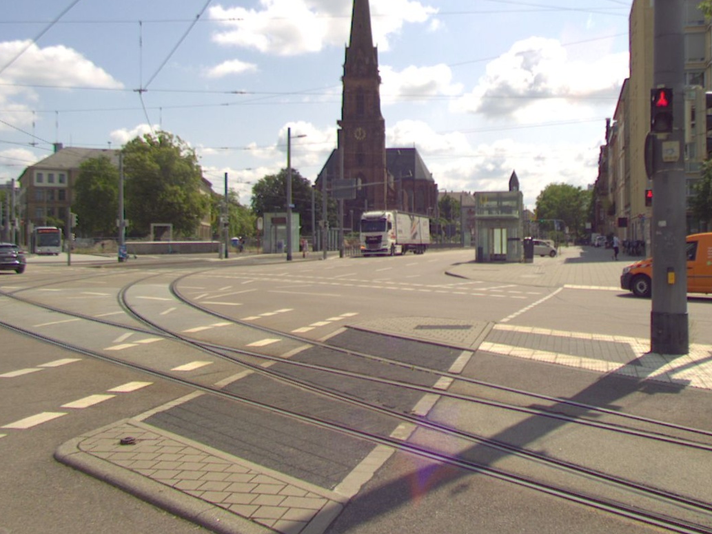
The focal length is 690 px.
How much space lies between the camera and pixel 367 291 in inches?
926

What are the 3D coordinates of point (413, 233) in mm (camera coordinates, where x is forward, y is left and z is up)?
(66150, -5686, 3102)

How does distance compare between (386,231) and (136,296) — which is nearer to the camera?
(136,296)

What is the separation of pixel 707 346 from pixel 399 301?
35.1 feet

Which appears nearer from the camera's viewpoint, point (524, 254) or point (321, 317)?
point (321, 317)

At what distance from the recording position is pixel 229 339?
463 inches

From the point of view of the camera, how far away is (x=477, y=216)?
41.6 meters

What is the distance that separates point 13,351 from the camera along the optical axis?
35.7 ft

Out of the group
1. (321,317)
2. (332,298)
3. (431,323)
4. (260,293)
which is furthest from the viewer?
(260,293)

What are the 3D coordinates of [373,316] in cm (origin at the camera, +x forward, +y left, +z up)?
(1432, -38, -99)

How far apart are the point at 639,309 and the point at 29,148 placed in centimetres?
2515

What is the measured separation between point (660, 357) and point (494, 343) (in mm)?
2524

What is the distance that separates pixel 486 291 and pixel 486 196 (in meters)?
19.0

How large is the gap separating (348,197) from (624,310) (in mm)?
39356

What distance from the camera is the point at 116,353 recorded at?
10.5 meters

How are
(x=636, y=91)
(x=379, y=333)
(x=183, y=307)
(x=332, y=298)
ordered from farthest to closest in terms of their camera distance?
(x=636, y=91) → (x=332, y=298) → (x=183, y=307) → (x=379, y=333)

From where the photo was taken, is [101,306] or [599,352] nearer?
[599,352]

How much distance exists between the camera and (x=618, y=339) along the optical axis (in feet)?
33.8

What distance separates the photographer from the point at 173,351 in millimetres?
10624

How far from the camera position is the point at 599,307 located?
1717 centimetres

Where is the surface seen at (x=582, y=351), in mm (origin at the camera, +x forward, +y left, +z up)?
(9101, -3075, -1115)

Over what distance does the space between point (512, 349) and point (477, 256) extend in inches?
1284

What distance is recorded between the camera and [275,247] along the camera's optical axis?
7368 cm
